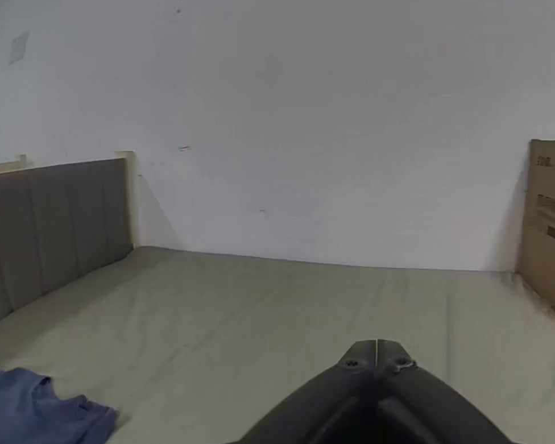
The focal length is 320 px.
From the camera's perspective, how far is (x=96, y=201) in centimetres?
108.0

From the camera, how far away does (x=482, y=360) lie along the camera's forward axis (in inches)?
20.21

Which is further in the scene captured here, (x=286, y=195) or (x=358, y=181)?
(x=286, y=195)

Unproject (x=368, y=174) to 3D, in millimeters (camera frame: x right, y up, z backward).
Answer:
(296, 158, -1023)

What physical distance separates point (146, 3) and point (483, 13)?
4.362ft

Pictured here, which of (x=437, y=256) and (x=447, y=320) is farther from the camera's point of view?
(x=437, y=256)

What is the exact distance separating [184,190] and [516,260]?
127.5 cm

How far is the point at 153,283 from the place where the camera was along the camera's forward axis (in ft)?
3.164

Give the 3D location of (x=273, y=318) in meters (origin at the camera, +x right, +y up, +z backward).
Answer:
(-0.016, -0.230, -0.764)

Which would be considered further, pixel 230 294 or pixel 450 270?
pixel 450 270

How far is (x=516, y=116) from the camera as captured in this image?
822mm

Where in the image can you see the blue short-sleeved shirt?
(3, 438)

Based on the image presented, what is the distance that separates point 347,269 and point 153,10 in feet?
4.237

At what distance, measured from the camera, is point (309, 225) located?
1.122m

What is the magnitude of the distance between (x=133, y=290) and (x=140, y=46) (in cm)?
94.8

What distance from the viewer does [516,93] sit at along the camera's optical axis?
0.802 meters

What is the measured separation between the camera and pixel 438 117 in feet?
2.990

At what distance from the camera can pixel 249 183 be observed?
115.4cm
